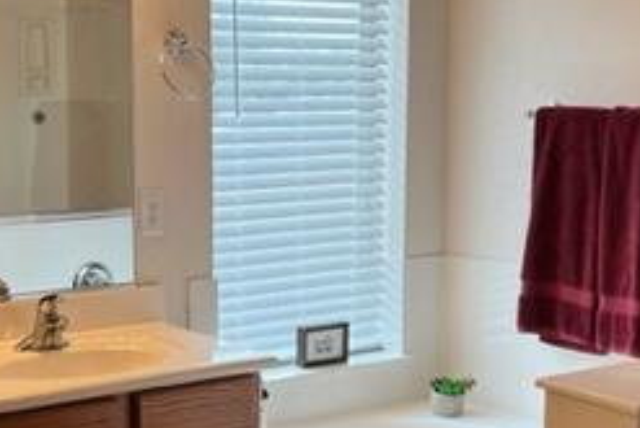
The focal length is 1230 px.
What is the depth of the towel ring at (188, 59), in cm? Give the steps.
Edges: (182, 29), (182, 97)
Physical size ≈ 18.1 cm
Size in pixels = 97 - 29 = 68 px
Depth = focal length × physical size / size in pixels = 1230 × 18.1 / 68 = 327.4 cm
